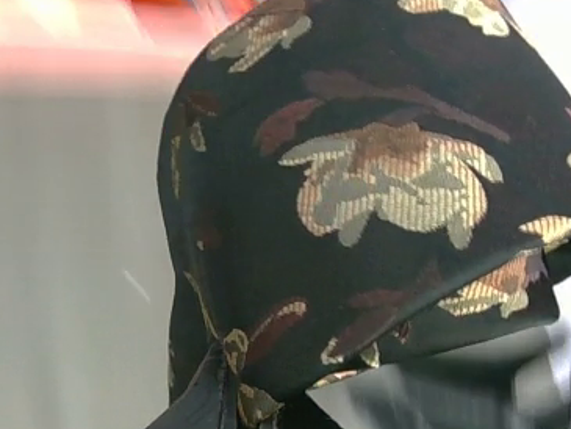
The depth of pixel (118, 32) is 0.347 metres.
The distance from pixel (197, 212) to pixel (118, 32) is 0.263 metres.
From the lens, pixel (66, 144) is about 0.386 metres away.
Seen from the camera, pixel (348, 27) lies at a depth of 0.118 metres.
The distance from the camera to pixel (371, 191) comes out to 0.098 metres.
